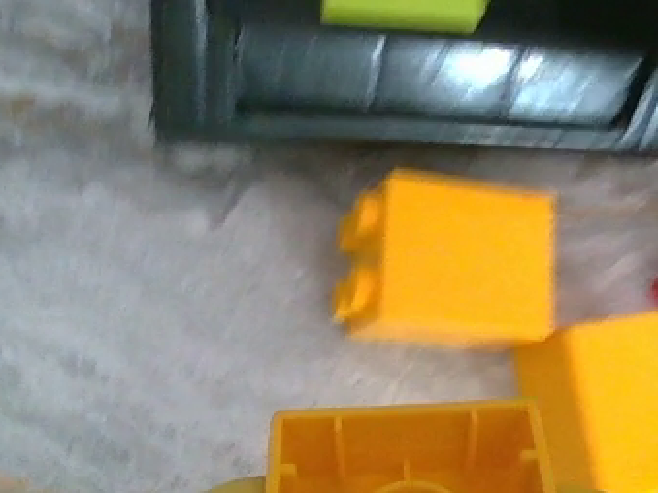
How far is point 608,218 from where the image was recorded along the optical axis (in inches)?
8.06

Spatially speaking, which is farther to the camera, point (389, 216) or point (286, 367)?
point (286, 367)

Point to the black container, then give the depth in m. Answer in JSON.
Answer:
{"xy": [418, 88], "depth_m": 0.161}

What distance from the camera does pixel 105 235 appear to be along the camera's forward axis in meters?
0.178

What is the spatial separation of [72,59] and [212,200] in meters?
0.047

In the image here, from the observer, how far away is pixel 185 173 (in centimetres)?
18.5

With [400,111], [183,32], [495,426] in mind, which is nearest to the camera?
[495,426]

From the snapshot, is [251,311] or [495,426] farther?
[251,311]

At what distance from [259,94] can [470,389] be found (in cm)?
8.8

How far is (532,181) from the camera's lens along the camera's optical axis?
203 millimetres

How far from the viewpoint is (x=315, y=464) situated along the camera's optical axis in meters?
0.088

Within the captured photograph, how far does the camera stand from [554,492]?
0.078 m

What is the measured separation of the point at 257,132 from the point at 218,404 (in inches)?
2.42

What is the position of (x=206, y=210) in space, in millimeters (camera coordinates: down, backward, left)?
(-8, -183, 28)

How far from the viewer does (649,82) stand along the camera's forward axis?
164 mm

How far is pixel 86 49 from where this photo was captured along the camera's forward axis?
0.613 ft

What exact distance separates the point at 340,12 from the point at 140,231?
0.227 ft

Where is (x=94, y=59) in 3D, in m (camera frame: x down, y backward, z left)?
(-0.044, -0.186, 0.055)
